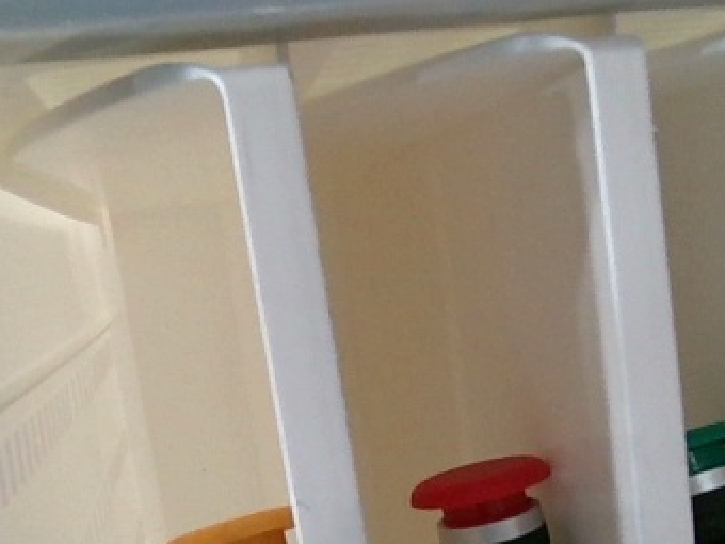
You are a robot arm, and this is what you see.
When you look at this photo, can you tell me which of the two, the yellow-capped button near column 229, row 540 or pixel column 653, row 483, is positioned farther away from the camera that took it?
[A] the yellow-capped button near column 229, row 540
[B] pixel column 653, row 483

A

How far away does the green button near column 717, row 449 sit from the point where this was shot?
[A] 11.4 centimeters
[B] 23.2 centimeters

B

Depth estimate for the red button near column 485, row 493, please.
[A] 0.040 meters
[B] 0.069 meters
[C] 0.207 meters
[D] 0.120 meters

C

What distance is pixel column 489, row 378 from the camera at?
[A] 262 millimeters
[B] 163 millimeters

A

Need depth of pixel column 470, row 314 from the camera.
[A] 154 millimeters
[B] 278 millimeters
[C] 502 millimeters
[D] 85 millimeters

B

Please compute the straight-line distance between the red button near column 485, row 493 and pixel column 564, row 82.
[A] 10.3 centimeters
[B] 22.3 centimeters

A

